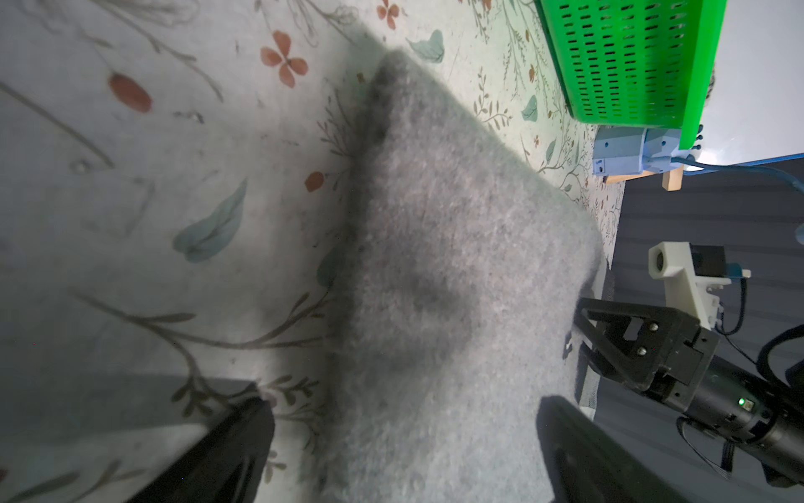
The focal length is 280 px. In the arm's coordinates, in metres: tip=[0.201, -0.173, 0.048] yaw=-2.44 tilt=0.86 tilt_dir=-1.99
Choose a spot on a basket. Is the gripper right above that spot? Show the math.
Basket: pixel (632, 51)
Going straight down, the gripper lands at: (341, 370)
Error right in the image ≈ 0.209 m
Error up in the image ≈ 0.169 m
Image right, in the arm's axes = (cos(yaw), sin(yaw)) = (cos(-2.44), sin(-2.44)) = (-0.764, -0.645)
Image up, in the arm's axes = (-sin(yaw), cos(yaw)) = (0.645, -0.764)
Move = error right × image right + error up × image up = 0.209 × (-0.764, -0.645) + 0.169 × (0.645, -0.764) = (-0.051, -0.264) m
Target = tip + move = (0.201, -0.173) + (-0.051, -0.264) = (0.150, -0.437) m
Distance to move = √((-0.051)² + (-0.264)²) = 0.269 m
Lined up (within 0.02 m)? 0.269 ≥ 0.02, so no
